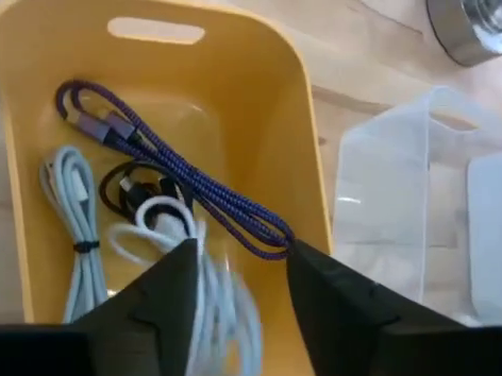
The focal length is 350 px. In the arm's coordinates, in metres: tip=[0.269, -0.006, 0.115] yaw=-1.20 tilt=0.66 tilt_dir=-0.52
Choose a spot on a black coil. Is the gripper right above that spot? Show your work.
Black coil: pixel (140, 191)
Going straight down, the gripper lands at: (145, 237)
Gap right in the picture ≈ 0.000 m
Gap up in the picture ≈ 0.026 m
Picture right, in the arm's axes = (cos(yaw), sin(yaw)) = (cos(-1.20), sin(-1.20)) = (0.362, -0.932)
Picture up, in the arm's axes = (-sin(yaw), cos(yaw)) = (0.932, 0.362)
Move = gap right * picture right + gap up * picture up = 0.000 * (0.362, -0.932) + 0.026 * (0.932, 0.362) = (0.024, 0.009) m
Target = tip + move = (0.269, -0.006) + (0.024, 0.009) = (0.293, 0.003) m
Distance to move = sqrt(0.024^2 + 0.009^2) = 0.026 m
Lined up (within 0.02 m)? 0.026 >= 0.02, so no
